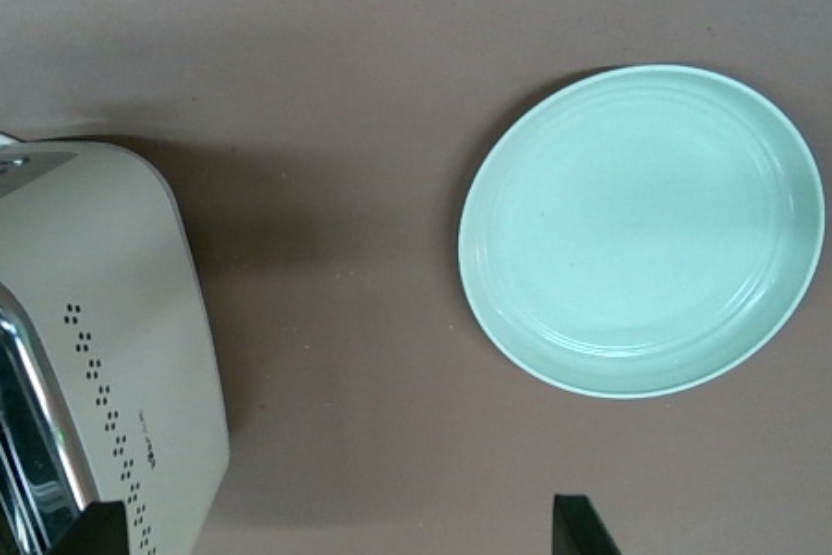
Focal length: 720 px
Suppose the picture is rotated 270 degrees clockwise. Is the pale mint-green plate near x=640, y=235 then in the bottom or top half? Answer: Top.
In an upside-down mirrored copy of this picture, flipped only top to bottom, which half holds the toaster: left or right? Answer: Left.
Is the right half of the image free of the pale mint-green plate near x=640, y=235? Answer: No.
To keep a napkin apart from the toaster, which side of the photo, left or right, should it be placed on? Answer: Right.
